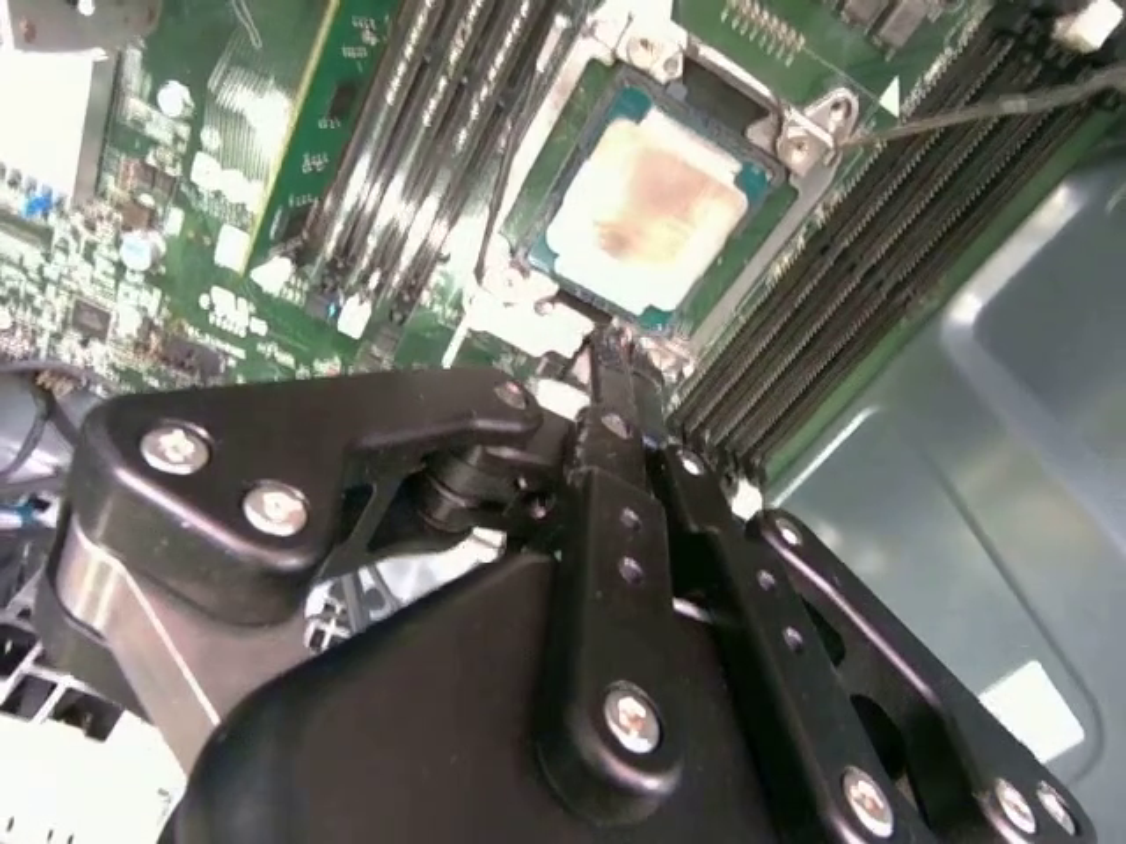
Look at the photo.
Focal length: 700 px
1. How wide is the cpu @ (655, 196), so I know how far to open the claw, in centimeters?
4.7cm
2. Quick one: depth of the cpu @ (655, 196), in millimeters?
181mm
